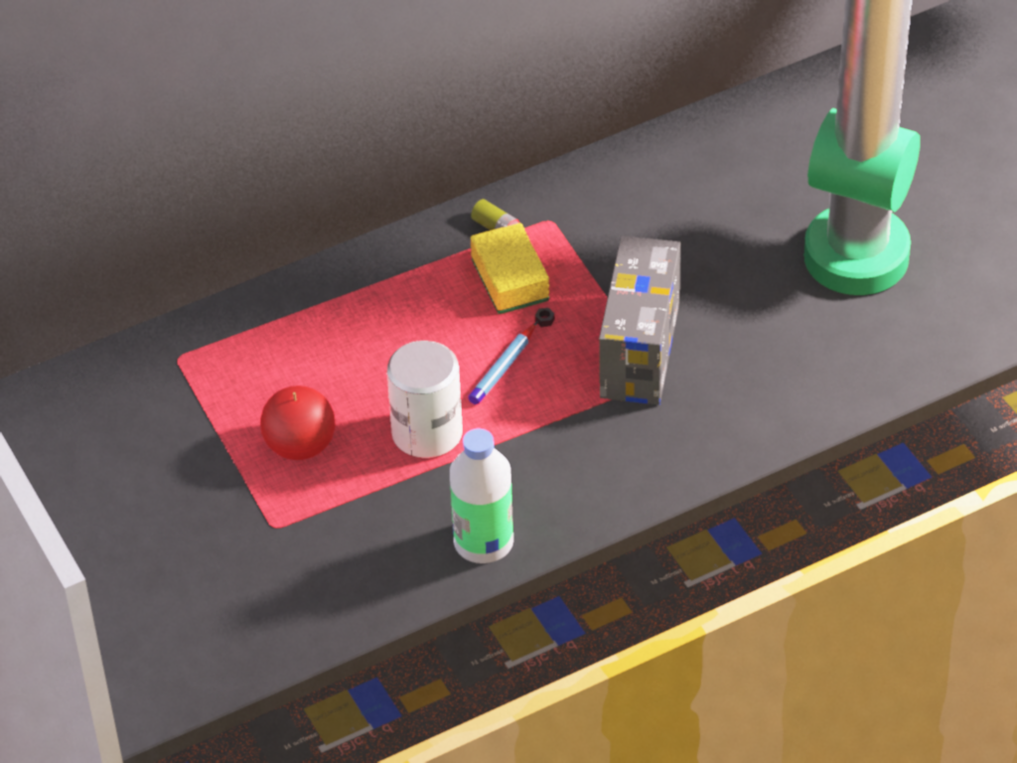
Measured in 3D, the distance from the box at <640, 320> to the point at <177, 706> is 0.6 meters.
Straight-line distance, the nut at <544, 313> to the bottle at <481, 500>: 0.4 meters.
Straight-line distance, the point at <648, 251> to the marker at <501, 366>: 0.2 meters.
